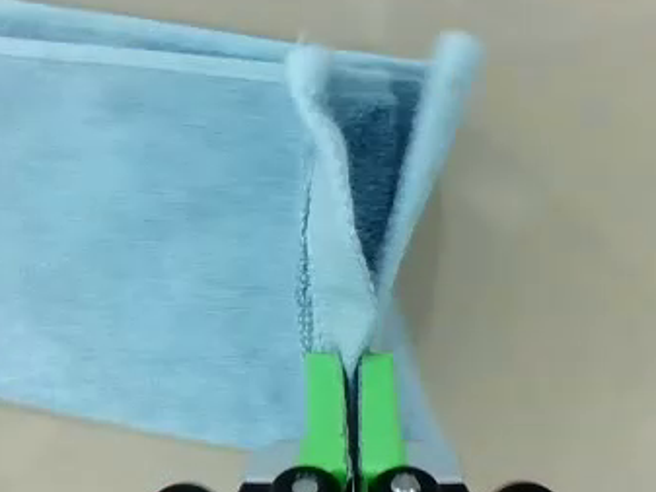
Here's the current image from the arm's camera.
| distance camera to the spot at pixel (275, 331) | 0.294 m. |
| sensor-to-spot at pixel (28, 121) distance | 0.281 m. |
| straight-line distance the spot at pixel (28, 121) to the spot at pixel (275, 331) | 0.139 m. |
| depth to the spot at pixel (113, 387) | 0.300 m. |
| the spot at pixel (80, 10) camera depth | 0.274 m. |
